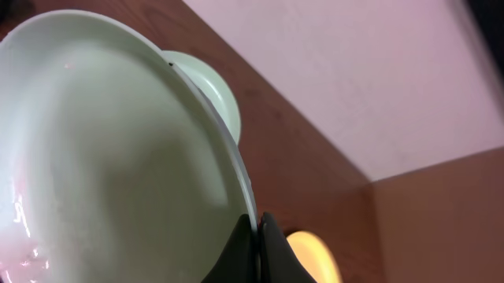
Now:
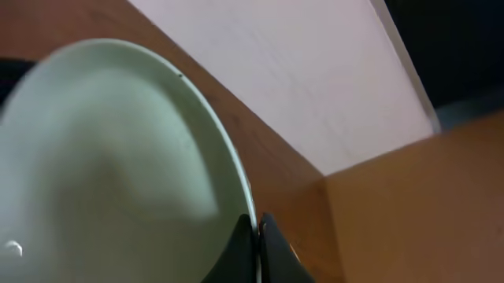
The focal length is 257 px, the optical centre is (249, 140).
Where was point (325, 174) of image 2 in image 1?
[373, 180]
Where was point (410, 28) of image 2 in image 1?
[490, 15]
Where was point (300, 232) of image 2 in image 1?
[341, 238]
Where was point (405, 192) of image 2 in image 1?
[471, 207]
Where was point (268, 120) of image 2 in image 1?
[313, 119]
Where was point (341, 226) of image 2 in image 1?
[388, 237]
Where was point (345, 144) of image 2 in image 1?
[398, 148]
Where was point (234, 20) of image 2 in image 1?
[281, 14]
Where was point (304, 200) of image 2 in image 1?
[347, 204]
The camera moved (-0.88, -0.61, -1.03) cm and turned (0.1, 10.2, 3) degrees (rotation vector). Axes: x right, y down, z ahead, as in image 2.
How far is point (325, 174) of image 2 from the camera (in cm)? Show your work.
Match in image 1: (373, 180)
Lens distortion: small
Corrected for the turn = (373, 180) rotated by (-0.1, -10.2, -3) degrees = (322, 173)
Parallax in x = 322 - 325 = -3 px, too small to triangulate
Depth ≈ 88.5 cm
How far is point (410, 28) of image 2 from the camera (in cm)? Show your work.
Match in image 1: (490, 15)
Lens distortion: small
Corrected for the turn = (490, 15) rotated by (-0.1, -10.2, -3) degrees = (410, 22)
Parallax in y = 22 - 28 = -6 px, too small to triangulate
Depth ≈ 56.8 cm
